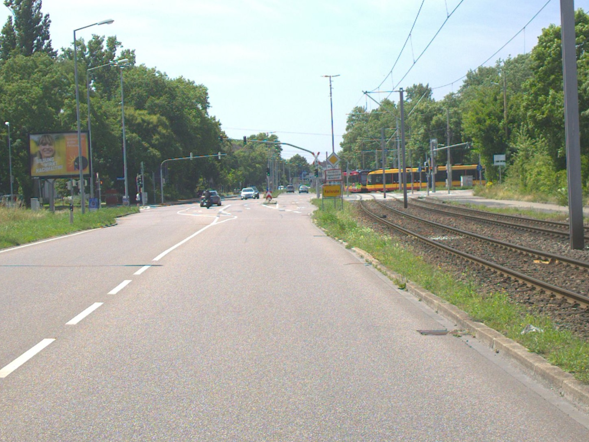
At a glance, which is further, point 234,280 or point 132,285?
point 234,280

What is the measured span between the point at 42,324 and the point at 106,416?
256 inches

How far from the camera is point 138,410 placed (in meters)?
9.63

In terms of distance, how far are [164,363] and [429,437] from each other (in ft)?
14.0

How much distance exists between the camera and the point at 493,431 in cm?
894

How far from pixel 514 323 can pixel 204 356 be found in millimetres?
3762

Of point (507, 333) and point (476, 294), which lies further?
point (476, 294)

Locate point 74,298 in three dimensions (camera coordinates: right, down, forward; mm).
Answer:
(-2931, 1034, 18711)

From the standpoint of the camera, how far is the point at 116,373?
1159 cm

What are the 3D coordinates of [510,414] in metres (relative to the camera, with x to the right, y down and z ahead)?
(1.47, 1.31, 9.61)

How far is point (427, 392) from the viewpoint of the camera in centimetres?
1061

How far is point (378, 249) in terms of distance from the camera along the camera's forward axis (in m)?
31.3

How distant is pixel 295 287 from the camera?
69.9ft

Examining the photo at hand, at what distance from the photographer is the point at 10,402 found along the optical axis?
391 inches

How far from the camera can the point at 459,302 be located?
57.2ft

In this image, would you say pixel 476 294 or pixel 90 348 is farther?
pixel 476 294

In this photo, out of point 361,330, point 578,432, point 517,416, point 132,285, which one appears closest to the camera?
point 578,432

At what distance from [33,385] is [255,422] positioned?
7.67ft

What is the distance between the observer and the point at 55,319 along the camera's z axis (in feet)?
52.8

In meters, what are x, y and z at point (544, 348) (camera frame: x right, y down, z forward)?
(2.20, 1.11, 12.41)

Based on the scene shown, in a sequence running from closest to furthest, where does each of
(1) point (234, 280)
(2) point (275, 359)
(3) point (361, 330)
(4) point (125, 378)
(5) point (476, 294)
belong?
(4) point (125, 378) < (2) point (275, 359) < (3) point (361, 330) < (5) point (476, 294) < (1) point (234, 280)

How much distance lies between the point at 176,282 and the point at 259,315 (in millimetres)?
5486

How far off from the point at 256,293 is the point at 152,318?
3.77 meters
